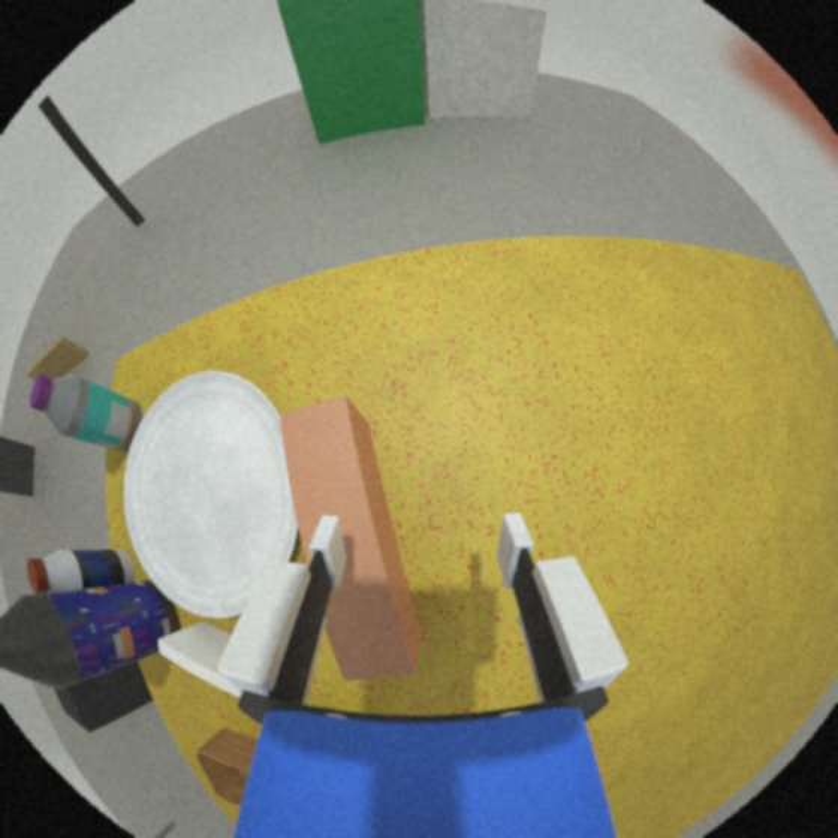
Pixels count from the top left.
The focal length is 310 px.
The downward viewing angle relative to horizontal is 75 deg.
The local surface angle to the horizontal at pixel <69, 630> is 90 deg.
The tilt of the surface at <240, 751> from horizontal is 90 deg.
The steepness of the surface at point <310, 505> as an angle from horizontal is 0 deg.
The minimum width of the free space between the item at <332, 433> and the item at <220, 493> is 1.4 cm.
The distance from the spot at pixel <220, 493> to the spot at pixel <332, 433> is 13.6 cm.
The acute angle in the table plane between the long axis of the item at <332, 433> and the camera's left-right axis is 76 deg.
